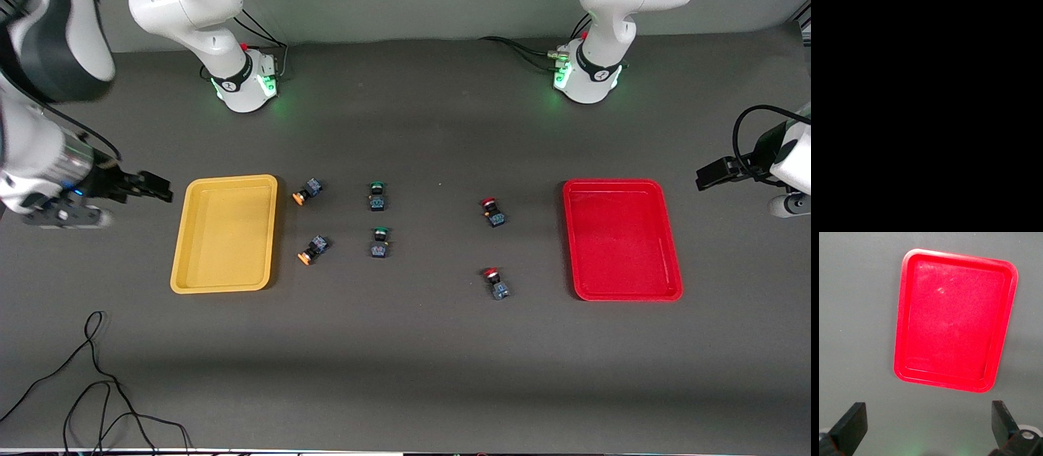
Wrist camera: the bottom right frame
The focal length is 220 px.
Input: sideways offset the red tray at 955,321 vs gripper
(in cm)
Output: 4.1 right
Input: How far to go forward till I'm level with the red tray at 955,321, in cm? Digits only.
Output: 38.6
